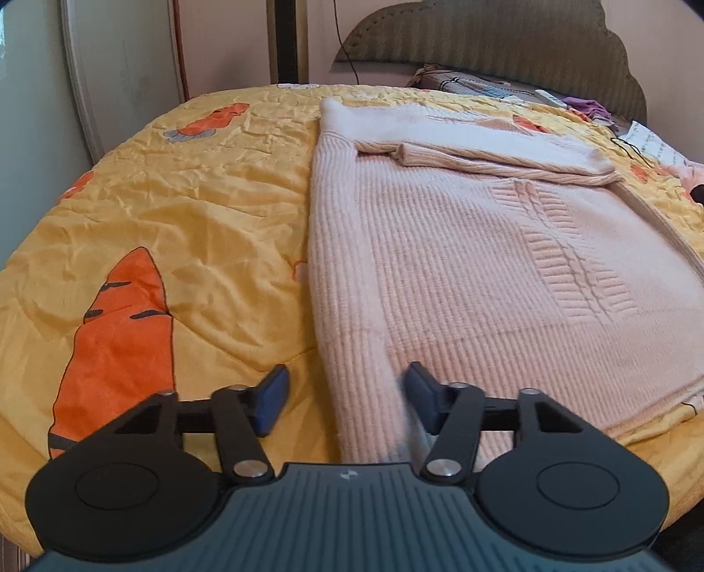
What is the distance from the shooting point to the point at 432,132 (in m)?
0.373

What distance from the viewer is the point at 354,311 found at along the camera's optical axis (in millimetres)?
159

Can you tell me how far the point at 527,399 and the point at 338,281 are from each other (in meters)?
0.112

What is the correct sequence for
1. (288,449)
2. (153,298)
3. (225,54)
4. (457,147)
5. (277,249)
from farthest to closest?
(225,54) > (457,147) > (277,249) > (153,298) > (288,449)

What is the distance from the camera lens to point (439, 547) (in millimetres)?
39

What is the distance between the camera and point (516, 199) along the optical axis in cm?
27.4

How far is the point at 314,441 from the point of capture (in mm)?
132

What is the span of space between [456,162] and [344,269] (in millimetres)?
209

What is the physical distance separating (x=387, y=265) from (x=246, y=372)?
0.349 feet

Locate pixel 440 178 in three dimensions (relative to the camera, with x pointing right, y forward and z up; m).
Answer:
(0.086, 0.286, 0.106)

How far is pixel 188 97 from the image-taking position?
1.232 meters

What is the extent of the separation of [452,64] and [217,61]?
3.560 feet

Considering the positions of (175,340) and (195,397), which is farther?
(175,340)

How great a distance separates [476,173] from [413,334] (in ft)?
0.760

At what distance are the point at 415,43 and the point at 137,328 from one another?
155.0 cm

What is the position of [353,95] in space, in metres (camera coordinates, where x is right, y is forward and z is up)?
(0.010, 0.580, 0.398)

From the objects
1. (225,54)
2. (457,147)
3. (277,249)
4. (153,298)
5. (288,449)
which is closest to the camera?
(288,449)

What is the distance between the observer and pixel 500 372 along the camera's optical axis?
15.0 centimetres

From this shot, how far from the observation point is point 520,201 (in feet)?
0.899

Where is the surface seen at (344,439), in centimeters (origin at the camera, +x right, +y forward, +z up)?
(-0.1, 11.6, -5.5)

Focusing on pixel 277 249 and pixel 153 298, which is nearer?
pixel 153 298

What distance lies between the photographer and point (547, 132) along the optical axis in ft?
1.645

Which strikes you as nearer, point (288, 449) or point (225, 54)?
point (288, 449)
